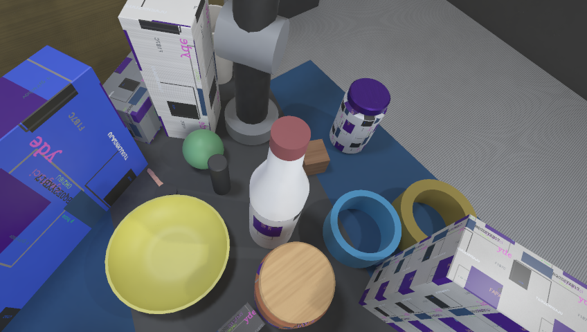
[request] Work out which of point (x=430, y=203) and the bottle seen at (x=280, y=184) is closer to the camera.
[reply] The bottle seen at (x=280, y=184).
[request] Tell me the distance from the viewpoint to point (x=64, y=195). I need it in centimeters.
[reply] 33.1 centimeters.
[request] How far apart are the key seen at (x=163, y=187) and the bottle seen at (x=280, y=184) in real space, point to point, in centimeters?
[reply] 23.8 centimeters.
[request] Is it the case that point (x=567, y=69) lies farther from the camera than point (x=70, y=245)?
[reply] Yes.
[request] Of the ball seen at (x=201, y=147) and point (x=477, y=65), which is a longer way from the camera?
[reply] Point (x=477, y=65).
[request] Find the distance between the key seen at (x=163, y=187) and the camera. I need it in centimeters.
[reply] 43.6 centimeters.
